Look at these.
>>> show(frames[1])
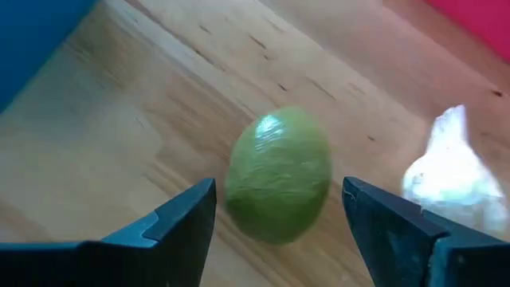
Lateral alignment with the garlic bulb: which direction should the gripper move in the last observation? Right
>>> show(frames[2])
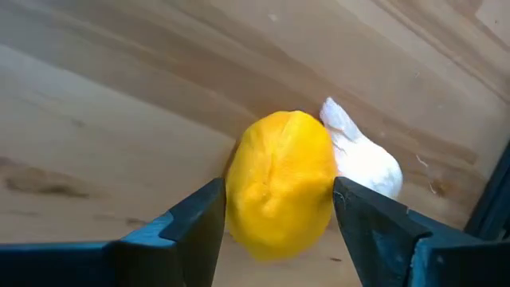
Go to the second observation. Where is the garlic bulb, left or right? Right
